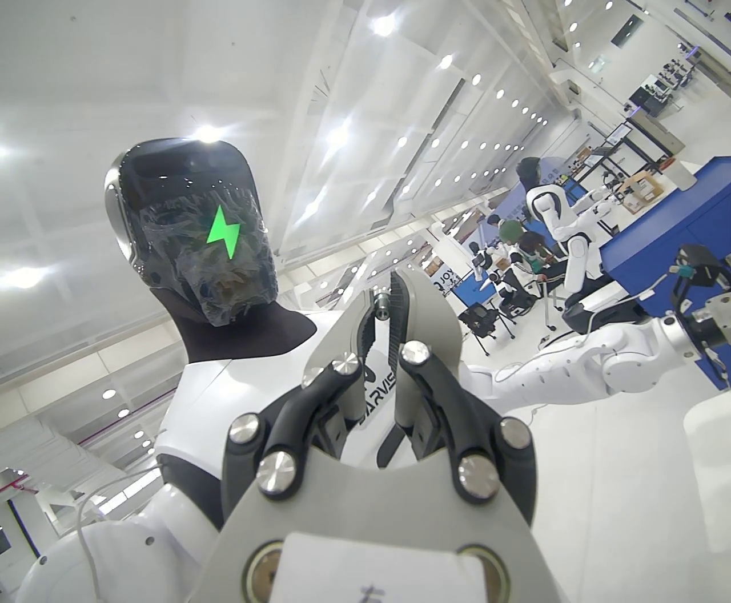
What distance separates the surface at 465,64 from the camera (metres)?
5.255 m.
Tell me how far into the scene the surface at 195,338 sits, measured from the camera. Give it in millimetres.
326 mm.
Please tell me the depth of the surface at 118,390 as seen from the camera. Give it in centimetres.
421.8 cm.
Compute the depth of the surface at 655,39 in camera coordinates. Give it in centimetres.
494.0 cm.
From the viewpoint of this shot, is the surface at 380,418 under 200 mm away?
Nope.
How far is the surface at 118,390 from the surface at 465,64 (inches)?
342.3 in.
